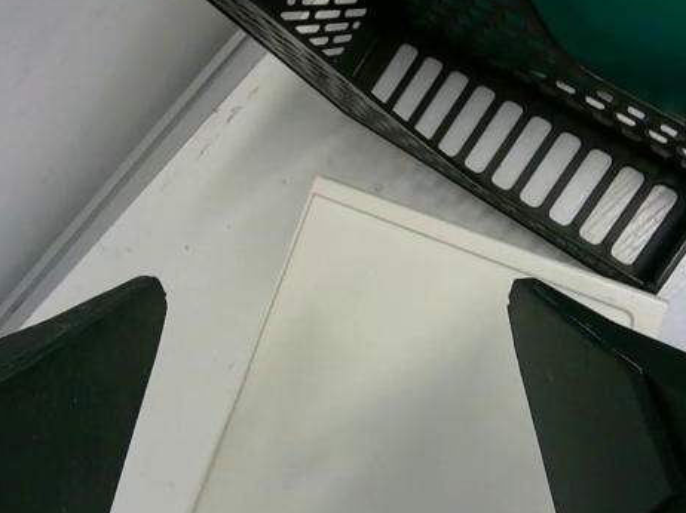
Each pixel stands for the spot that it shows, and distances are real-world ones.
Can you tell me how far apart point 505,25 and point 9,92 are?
1.225 feet

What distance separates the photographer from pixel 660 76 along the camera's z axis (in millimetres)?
346

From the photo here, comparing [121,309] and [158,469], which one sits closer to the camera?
[121,309]

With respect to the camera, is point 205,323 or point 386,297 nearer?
point 386,297

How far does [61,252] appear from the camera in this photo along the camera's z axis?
0.575 metres

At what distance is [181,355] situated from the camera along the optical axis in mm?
498

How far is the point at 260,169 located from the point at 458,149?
0.166m

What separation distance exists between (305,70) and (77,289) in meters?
0.338

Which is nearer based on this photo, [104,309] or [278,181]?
[104,309]

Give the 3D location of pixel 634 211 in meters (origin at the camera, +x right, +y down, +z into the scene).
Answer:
(0.194, -0.030, 0.378)

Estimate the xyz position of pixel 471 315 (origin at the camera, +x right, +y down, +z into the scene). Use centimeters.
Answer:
(5.8, 2.6, 26.1)

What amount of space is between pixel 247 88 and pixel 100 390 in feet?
1.371

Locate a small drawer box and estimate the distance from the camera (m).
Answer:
(383, 427), 0.271 m

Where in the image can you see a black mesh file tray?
(502, 131)

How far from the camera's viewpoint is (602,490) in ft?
0.317

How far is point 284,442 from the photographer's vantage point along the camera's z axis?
28.7 cm

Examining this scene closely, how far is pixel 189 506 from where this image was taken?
0.989 feet

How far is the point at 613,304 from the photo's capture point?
0.240 metres

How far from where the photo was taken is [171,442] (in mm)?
495
